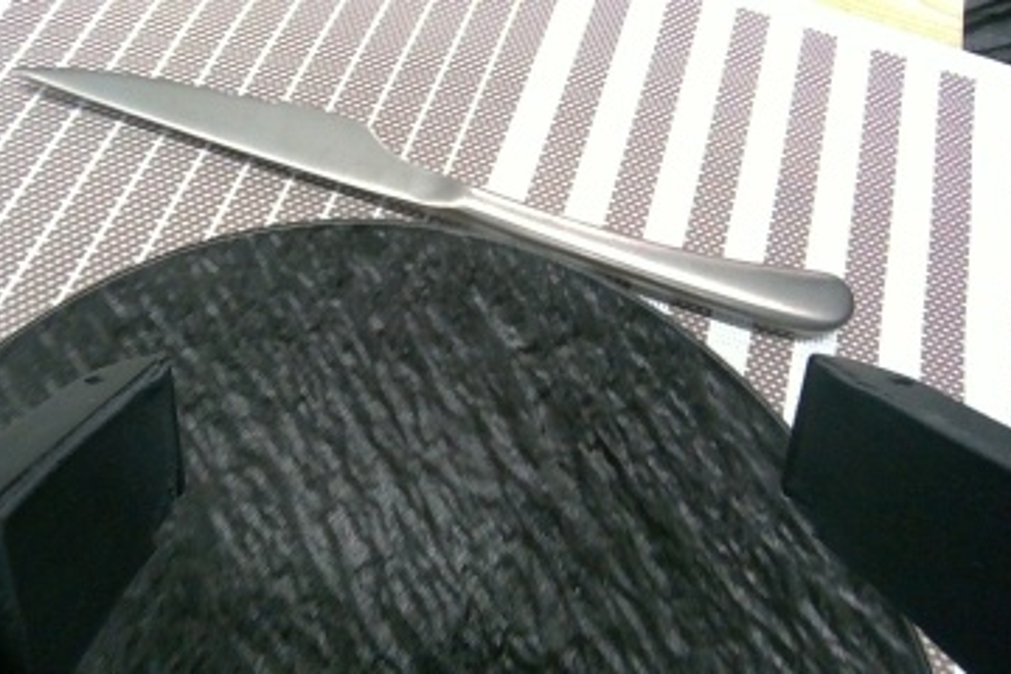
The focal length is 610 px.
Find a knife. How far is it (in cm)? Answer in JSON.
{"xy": [313, 141], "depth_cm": 16.7}
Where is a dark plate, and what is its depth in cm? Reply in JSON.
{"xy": [484, 498], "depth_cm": 12.7}
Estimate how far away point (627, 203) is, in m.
0.17
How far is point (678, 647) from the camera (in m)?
0.12
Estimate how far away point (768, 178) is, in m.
0.18
